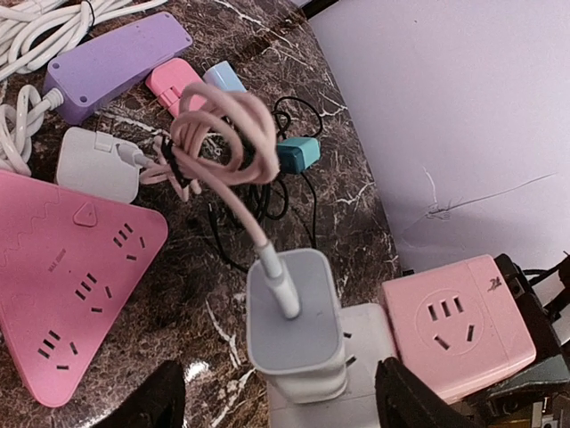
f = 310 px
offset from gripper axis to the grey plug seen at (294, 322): right by 2 mm, up by 27 mm
